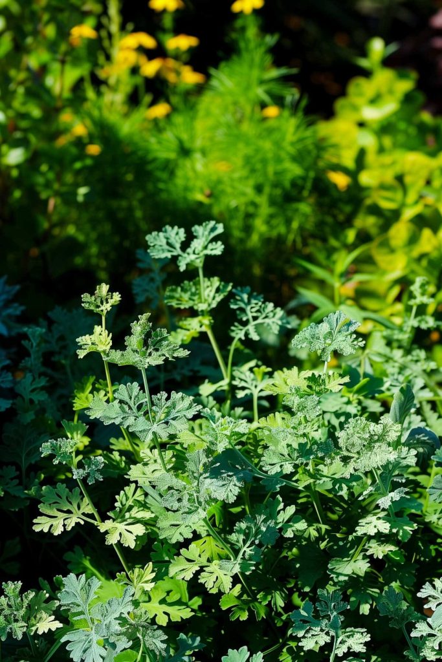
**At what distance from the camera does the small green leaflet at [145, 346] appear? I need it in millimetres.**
591

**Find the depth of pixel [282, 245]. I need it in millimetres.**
964

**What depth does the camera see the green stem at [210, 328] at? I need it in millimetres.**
701

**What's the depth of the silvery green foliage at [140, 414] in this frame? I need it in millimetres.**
572

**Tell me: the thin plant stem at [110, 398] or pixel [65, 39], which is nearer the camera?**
thin plant stem at [110, 398]

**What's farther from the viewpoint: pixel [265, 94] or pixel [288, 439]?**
pixel [265, 94]

